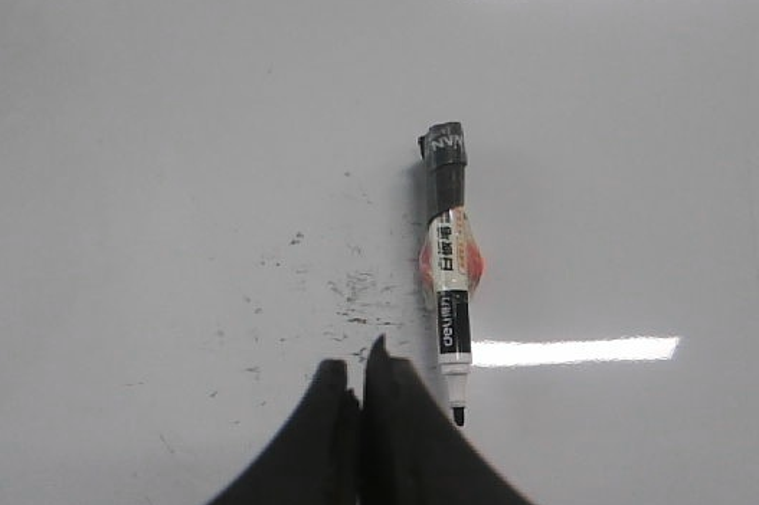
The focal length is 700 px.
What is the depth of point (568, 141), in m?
0.35
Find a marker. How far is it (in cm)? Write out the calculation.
Pixel: (448, 259)
Endpoints: (430, 128), (468, 373)
Size in the image = √((468 − 430)² + (373 − 128)²) = 248 px
True size ≈ 11.3 cm
Depth = focal length × true size / size in the image = 700 × 11.3 / 248 = 31.9 cm
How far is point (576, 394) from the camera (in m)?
0.33
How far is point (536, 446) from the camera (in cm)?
32.2
